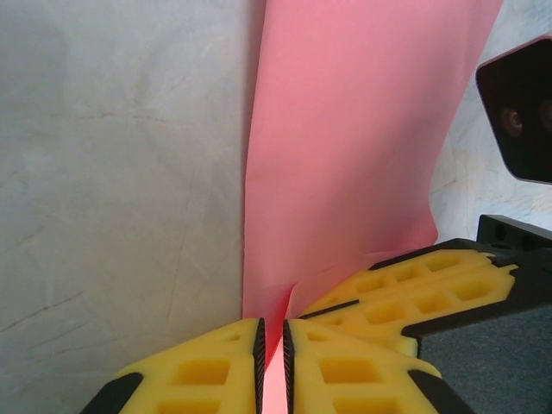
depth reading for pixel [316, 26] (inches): 3
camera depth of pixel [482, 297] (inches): 3
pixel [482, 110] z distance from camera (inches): 6
